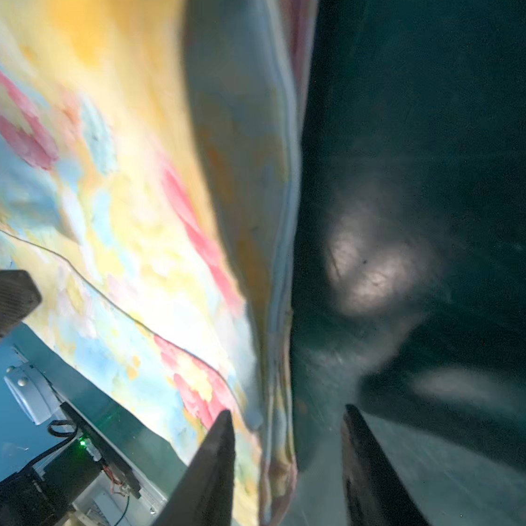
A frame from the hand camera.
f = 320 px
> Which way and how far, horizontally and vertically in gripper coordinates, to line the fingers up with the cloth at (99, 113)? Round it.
You'd move 0.04 m to the left and 0.08 m up.
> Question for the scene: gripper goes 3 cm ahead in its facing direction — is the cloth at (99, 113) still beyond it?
no
